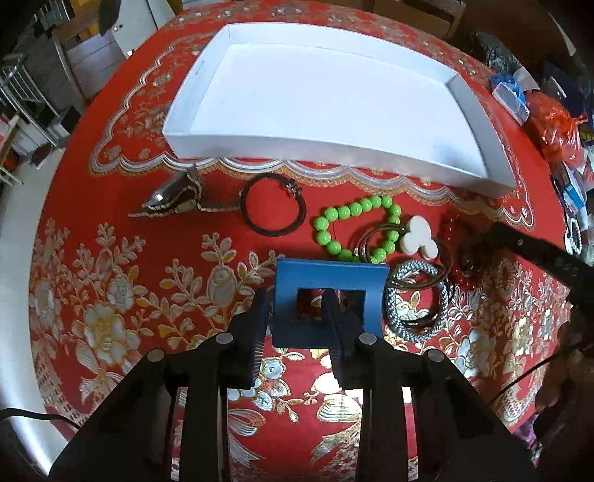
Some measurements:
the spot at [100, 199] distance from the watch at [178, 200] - 9.7 centimetres
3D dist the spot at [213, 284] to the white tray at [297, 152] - 10.7 centimetres
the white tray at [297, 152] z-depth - 15.4 centimetres
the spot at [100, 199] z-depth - 14.6 centimetres
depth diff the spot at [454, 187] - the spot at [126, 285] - 4.5 centimetres
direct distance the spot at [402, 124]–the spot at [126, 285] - 27.8 centimetres
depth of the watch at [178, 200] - 13.3 centimetres
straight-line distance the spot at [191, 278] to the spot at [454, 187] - 23.8 centimetres
